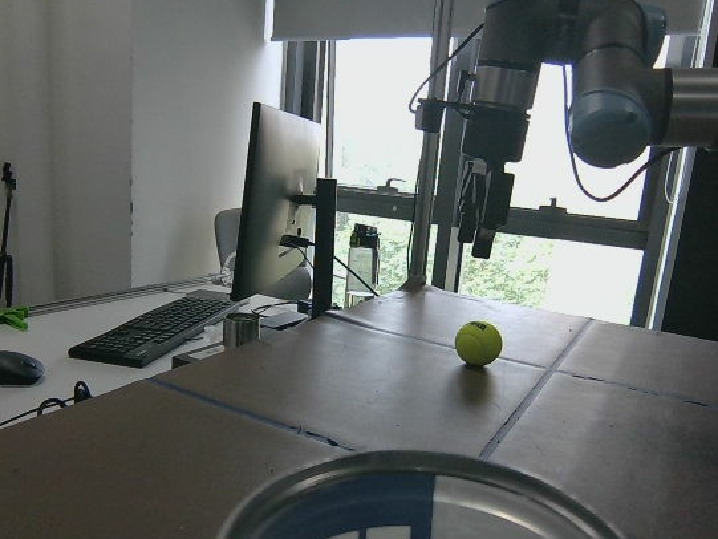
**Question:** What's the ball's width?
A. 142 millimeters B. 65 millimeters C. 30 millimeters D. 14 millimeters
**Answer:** B.

